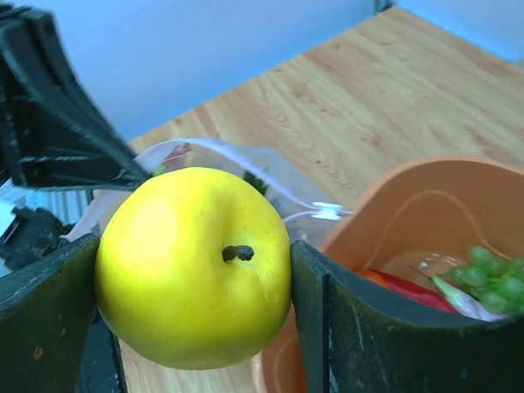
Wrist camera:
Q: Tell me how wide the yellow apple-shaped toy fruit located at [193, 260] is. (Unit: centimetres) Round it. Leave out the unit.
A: 7
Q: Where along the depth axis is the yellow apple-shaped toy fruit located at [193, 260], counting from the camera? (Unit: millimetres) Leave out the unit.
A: 112
